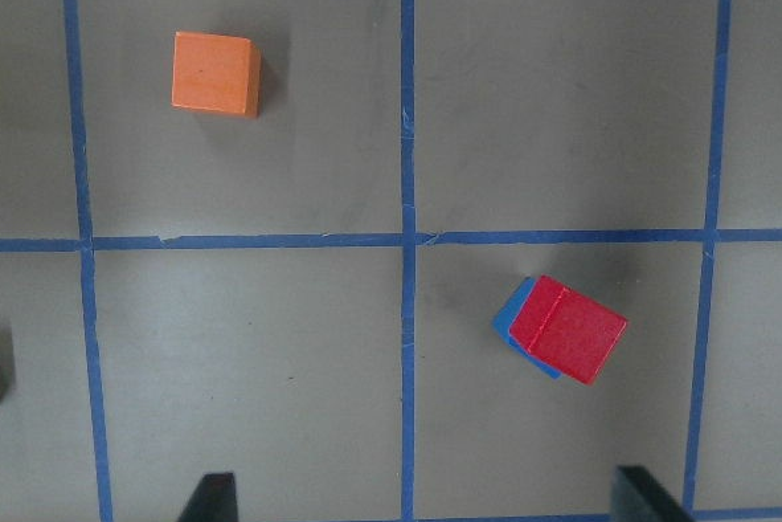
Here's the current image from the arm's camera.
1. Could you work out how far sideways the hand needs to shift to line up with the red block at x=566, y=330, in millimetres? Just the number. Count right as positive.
+111
